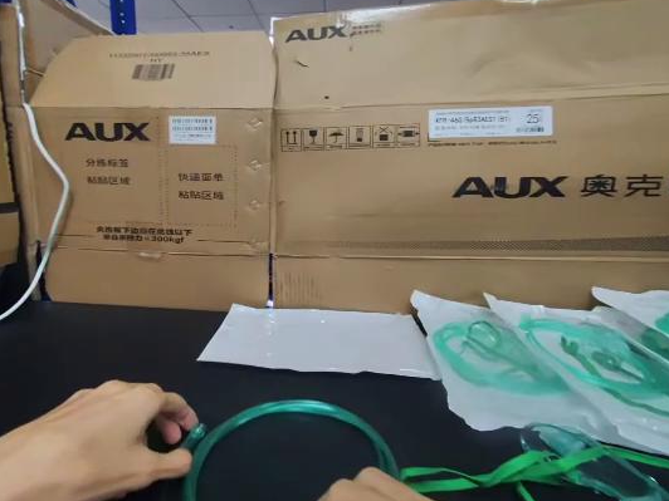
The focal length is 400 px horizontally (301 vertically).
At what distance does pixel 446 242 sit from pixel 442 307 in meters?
0.114

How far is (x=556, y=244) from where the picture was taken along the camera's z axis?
0.547 m

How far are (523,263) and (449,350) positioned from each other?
0.644 feet

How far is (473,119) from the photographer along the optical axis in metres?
0.494

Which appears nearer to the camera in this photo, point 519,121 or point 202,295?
point 519,121

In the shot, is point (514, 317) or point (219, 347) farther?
point (514, 317)

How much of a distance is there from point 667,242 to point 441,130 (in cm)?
33.3

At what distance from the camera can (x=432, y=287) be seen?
1.893ft

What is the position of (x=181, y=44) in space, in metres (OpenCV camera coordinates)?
(-0.223, -0.397, 0.514)

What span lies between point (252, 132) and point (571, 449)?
50.7 centimetres

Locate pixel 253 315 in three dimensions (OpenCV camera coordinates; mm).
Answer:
(-114, 116, 553)

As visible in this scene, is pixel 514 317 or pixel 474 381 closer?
pixel 474 381

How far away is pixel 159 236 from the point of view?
55.2 cm

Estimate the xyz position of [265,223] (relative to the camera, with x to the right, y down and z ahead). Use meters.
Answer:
(-0.099, -0.050, 0.547)

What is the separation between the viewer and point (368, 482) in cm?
23.6

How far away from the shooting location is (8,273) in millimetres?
558

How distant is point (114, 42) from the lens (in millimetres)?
520

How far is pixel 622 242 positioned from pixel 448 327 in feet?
0.864

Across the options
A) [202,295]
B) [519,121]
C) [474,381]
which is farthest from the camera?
[202,295]

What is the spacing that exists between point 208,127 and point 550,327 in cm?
54.4

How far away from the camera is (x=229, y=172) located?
51.6cm

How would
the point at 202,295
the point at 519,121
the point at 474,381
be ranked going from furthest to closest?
the point at 202,295 > the point at 519,121 > the point at 474,381

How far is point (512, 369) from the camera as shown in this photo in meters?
0.458
